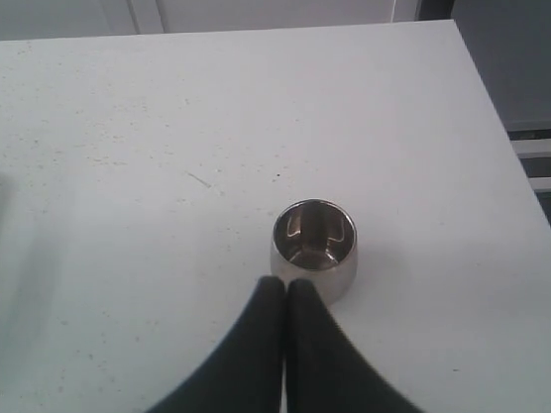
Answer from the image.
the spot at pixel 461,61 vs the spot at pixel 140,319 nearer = spot at pixel 140,319
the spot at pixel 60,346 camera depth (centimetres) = 42.2
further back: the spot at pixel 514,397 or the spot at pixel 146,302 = spot at pixel 146,302
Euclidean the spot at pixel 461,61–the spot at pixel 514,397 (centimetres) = 41.1
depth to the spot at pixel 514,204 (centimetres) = 48.1
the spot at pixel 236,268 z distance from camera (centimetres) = 45.6
